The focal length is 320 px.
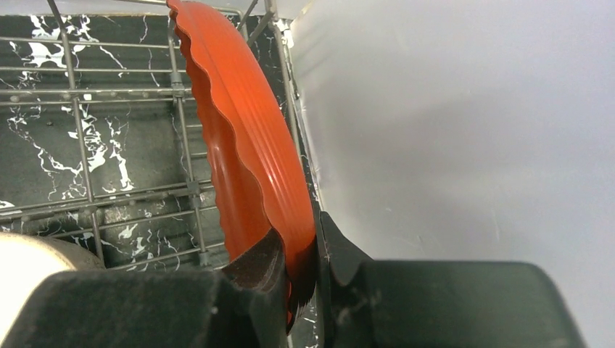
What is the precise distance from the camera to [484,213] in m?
0.245

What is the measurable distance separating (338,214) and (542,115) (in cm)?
27.5

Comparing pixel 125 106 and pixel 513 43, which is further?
pixel 125 106

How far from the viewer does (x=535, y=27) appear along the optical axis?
0.193 m

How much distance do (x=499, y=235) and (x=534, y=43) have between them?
0.445 ft

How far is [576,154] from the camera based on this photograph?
0.186 meters

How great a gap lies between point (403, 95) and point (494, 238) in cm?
14.6

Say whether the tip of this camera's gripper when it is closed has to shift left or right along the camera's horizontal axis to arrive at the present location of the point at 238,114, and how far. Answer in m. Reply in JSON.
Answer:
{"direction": "left", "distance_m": 0.021}

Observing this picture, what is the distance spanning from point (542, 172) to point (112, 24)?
41.8 cm

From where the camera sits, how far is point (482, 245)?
0.826 feet

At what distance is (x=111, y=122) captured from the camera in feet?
1.066

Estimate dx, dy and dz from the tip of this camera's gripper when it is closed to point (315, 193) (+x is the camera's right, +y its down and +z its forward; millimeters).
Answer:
(13, 3, 287)

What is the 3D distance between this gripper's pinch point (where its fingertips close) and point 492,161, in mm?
165

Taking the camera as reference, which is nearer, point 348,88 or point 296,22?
point 348,88

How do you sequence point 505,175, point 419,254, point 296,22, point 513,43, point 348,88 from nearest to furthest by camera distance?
1. point 513,43
2. point 505,175
3. point 419,254
4. point 348,88
5. point 296,22

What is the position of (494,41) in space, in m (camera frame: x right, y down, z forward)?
(0.129, -0.094, 0.215)

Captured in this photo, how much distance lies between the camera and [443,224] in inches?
11.11

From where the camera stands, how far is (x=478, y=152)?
0.240 meters

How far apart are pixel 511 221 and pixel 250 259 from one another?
0.217 m

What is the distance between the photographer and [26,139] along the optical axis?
291mm

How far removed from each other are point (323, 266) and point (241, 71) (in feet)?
0.235

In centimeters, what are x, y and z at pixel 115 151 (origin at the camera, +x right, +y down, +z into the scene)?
(-20.0, -2.7, 32.4)

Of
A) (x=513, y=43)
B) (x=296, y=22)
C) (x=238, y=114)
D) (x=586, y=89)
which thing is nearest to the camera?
(x=238, y=114)

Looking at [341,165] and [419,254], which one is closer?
[419,254]

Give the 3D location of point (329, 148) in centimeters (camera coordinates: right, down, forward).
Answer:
(2.9, -3.9, 42.4)

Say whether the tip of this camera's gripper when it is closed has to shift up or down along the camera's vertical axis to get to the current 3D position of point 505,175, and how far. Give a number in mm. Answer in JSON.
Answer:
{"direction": "up", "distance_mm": 20}

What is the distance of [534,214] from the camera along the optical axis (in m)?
0.214
